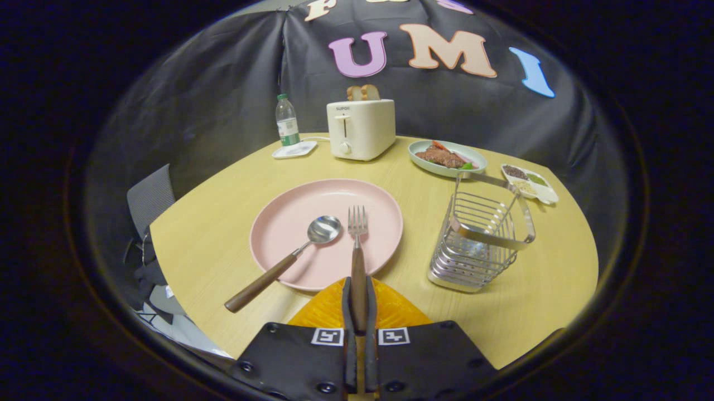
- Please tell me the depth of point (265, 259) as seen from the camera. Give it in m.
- Approx. 0.20m
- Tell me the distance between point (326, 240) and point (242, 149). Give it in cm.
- Approx. 95cm
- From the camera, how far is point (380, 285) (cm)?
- Approx. 13cm
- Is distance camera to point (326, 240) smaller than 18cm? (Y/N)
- N
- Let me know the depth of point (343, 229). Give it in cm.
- Approx. 26cm
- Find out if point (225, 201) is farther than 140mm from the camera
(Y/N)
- Y
